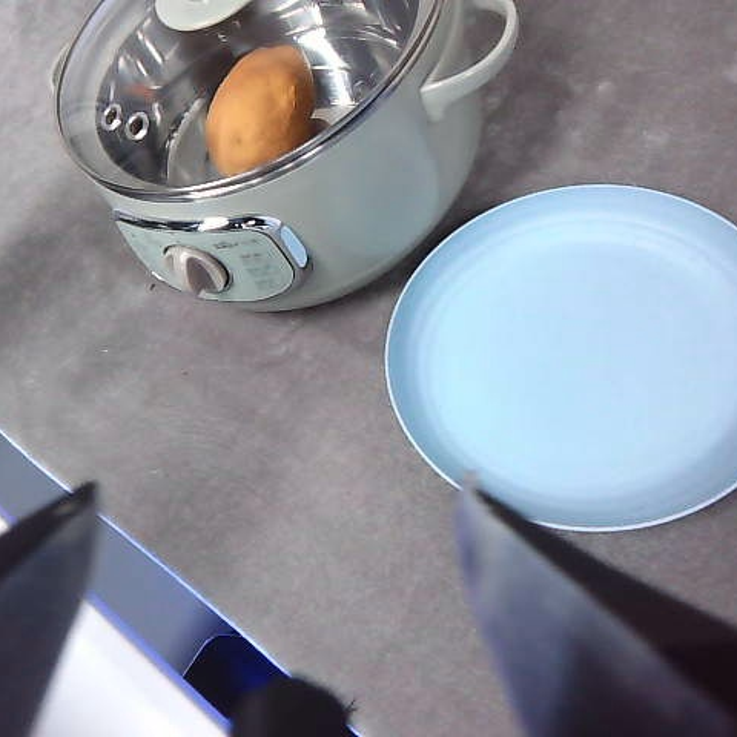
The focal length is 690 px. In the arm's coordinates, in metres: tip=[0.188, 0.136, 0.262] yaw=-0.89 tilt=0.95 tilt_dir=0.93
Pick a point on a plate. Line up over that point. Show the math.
Plate: at (571, 341)
Where the gripper would land: (441, 673)
Offset right in the picture: about 0.092 m
Offset up in the picture: about 0.164 m
Picture right, in the arm's axes = (cos(yaw), sin(yaw)) = (cos(-0.89), sin(-0.89)) = (0.629, -0.777)
Picture up, in the arm's axes = (-sin(yaw), cos(yaw)) = (0.777, 0.629)
Move = offset right * picture right + offset up * picture up = 0.092 * (0.629, -0.777) + 0.164 * (0.777, 0.629) = (0.185, 0.032) m
Target = tip + move = (0.188, 0.136) + (0.185, 0.032) = (0.373, 0.168) m
Length of the move = sqrt(0.185^2 + 0.032^2) = 0.188 m
Lined up already (within 0.02 m)? 0.188 >= 0.02, so no
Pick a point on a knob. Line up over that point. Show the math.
Knob: at (197, 272)
Where the gripper would land: (441, 673)
Offset right in the picture: about -0.103 m
Offset up in the picture: about 0.203 m
Picture right, in the arm's axes = (cos(yaw), sin(yaw)) = (cos(-0.89), sin(-0.89)) = (0.629, -0.777)
Picture up, in the arm's axes = (-sin(yaw), cos(yaw)) = (0.777, 0.629)
Move = offset right * picture right + offset up * picture up = -0.103 * (0.629, -0.777) + 0.203 * (0.777, 0.629) = (0.093, 0.208) m
Target = tip + move = (0.188, 0.136) + (0.093, 0.208) = (0.281, 0.344) m
Length of the move = sqrt(0.093^2 + 0.208^2) = 0.228 m
Lined up already (within 0.02 m)? 0.228 >= 0.02, so no
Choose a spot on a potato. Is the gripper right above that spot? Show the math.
Potato: at (258, 118)
Where the gripper would land: (441, 673)
Offset right in the picture: about -0.061 m
Offset up in the picture: about 0.294 m
Picture right, in the arm's axes = (cos(yaw), sin(yaw)) = (cos(-0.89), sin(-0.89)) = (0.629, -0.777)
Picture up, in the arm's axes = (-sin(yaw), cos(yaw)) = (0.777, 0.629)
Move = offset right * picture right + offset up * picture up = -0.061 * (0.629, -0.777) + 0.294 * (0.777, 0.629) = (0.190, 0.232) m
Target = tip + move = (0.188, 0.136) + (0.190, 0.232) = (0.378, 0.368) m
Length of the move = sqrt(0.190^2 + 0.232^2) = 0.300 m
Lined up (within 0.02 m)? 0.300 >= 0.02, so no
